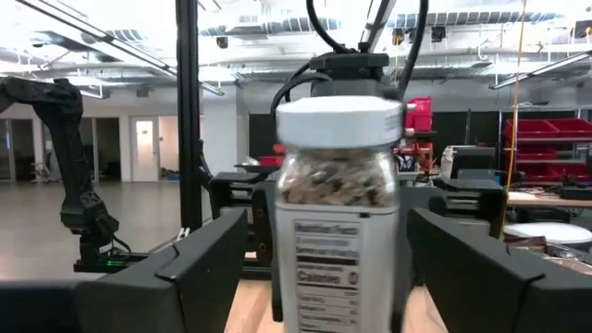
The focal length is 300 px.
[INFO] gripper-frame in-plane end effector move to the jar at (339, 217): Right by 0.1 inches, up by 0.2 inches
